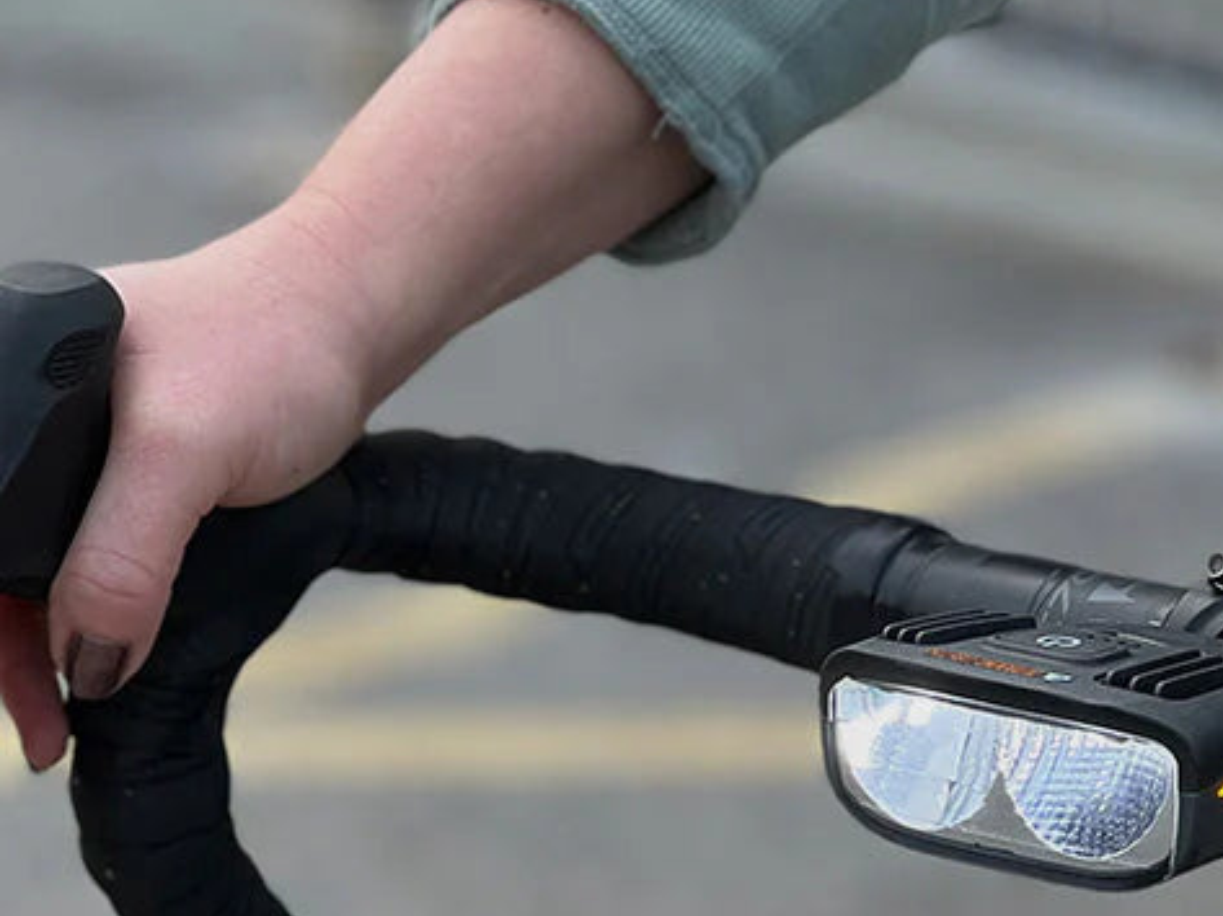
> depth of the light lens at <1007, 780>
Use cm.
87.5
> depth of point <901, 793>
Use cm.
89.1
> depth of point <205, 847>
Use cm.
100.4
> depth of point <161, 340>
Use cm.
98.9
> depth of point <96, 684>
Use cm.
98.5
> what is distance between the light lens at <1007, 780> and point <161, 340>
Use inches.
8.2
